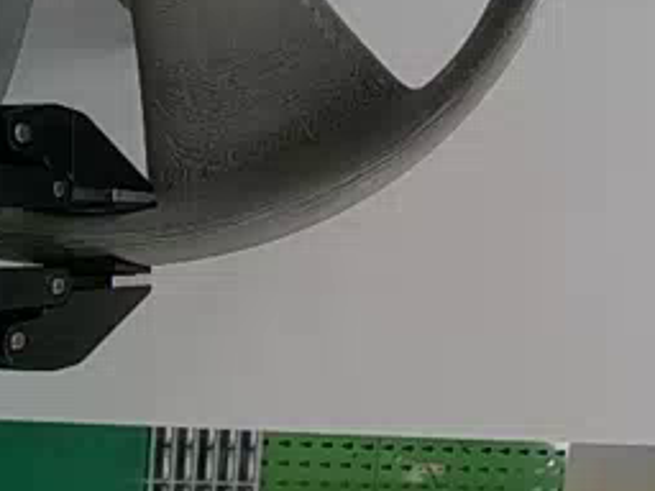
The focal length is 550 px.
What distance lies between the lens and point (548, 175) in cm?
39.7

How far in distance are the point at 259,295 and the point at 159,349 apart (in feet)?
0.26

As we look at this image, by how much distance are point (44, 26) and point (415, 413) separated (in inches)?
14.53

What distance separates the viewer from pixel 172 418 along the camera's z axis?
0.40 meters

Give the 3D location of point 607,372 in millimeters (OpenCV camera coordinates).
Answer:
(217, 98, 412)

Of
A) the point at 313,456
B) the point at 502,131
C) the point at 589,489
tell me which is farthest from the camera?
the point at 589,489

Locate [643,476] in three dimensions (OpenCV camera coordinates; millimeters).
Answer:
(872, 641, 1455)

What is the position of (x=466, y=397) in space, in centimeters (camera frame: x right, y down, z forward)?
(10.5, 11.4, 40.9)

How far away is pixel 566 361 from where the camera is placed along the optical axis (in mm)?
410

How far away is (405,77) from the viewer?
38.5 centimetres

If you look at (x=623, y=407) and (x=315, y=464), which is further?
(x=315, y=464)

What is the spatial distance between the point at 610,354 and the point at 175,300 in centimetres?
32.7

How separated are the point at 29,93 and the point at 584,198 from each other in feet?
1.30

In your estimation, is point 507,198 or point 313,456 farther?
point 313,456

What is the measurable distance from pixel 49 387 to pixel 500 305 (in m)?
0.32

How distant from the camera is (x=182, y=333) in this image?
39.6cm

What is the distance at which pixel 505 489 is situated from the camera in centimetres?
134.6

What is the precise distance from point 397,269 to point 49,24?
0.28 metres

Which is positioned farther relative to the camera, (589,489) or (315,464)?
(589,489)

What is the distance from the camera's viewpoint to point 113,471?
3.084 feet

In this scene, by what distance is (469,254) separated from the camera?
0.40 metres

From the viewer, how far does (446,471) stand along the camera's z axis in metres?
1.33

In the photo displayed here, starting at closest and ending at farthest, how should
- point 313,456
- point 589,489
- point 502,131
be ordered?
point 502,131 → point 313,456 → point 589,489
